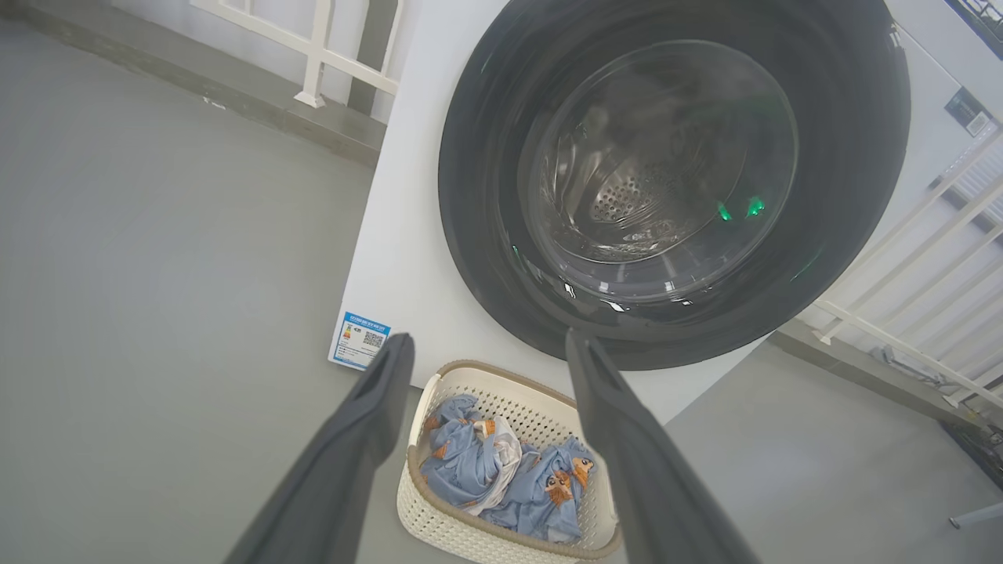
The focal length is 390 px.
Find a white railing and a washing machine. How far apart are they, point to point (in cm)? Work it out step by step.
White railing: at (928, 267), depth: about 123.6 cm
Washing machine: at (642, 157), depth: about 44.1 cm
Offset across the image: about 129.9 cm
Depth offset = 123.6 - 44.1 = 79.5 cm
Straight-line distance = sqrt(offset across the image^2 + depth offset^2) = sqrt(129.9^2 + 79.5^2) = 152.3 cm
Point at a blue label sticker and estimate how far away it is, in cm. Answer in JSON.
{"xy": [363, 334], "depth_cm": 53.4}
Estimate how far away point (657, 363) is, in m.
0.506
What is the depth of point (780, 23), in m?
0.308
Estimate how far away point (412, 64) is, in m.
0.353
